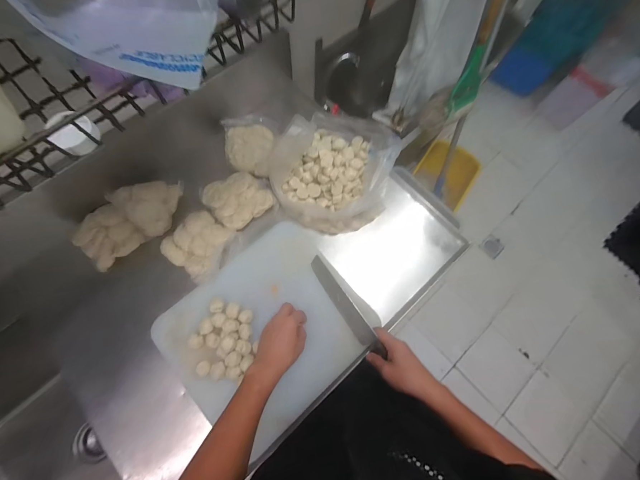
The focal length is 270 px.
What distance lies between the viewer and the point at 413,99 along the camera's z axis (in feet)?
3.890

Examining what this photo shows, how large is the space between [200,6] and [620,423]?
7.353 ft

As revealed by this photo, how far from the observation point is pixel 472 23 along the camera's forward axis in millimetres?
1017

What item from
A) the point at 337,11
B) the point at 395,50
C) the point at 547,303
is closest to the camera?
the point at 337,11

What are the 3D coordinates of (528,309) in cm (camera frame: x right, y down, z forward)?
(117.8, 39.1, 152.1)

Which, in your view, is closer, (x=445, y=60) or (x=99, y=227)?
(x=99, y=227)

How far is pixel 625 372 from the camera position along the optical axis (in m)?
1.429

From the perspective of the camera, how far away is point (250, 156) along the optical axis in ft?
2.239

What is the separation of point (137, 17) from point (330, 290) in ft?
1.640

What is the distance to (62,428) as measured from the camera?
32.16 inches

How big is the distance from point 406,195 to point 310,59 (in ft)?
1.683

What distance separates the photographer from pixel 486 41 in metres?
0.832

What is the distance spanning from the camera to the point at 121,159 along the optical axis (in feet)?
2.192

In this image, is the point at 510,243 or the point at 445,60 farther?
the point at 510,243

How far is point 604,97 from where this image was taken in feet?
5.507

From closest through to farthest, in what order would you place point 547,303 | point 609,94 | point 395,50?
1. point 395,50
2. point 547,303
3. point 609,94

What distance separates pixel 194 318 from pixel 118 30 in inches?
20.01

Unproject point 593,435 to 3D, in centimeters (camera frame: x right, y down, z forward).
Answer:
(133.9, 95.9, 132.1)

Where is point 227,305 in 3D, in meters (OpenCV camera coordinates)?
(-0.199, 0.141, 0.583)

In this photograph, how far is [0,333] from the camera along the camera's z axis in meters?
0.929

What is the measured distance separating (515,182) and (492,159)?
209 mm

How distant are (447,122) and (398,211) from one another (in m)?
0.468

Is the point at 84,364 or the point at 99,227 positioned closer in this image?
the point at 84,364
